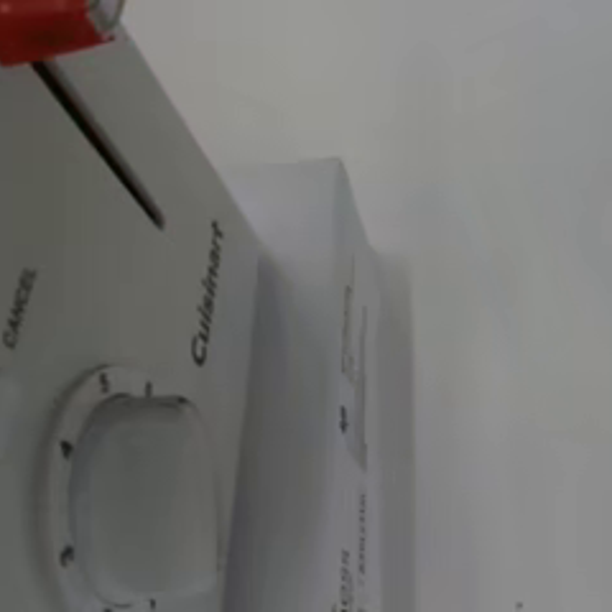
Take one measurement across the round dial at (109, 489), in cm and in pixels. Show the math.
True size ≈ 3.2 cm
Edge pixels: (47, 489), (215, 489)
Apparent size = 215 − 47 = 168 px
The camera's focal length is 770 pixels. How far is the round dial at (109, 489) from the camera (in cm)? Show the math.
Depth = focal length × true size / apparent size = 770 × 3.2 / 168 = 14.7 cm
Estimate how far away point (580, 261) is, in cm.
30.7
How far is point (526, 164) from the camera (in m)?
0.338
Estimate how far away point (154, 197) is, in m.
0.182
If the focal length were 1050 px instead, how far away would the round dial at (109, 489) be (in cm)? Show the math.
Depth = focal length × true size / apparent size = 1050 × 3.2 / 168 = 20.0 cm
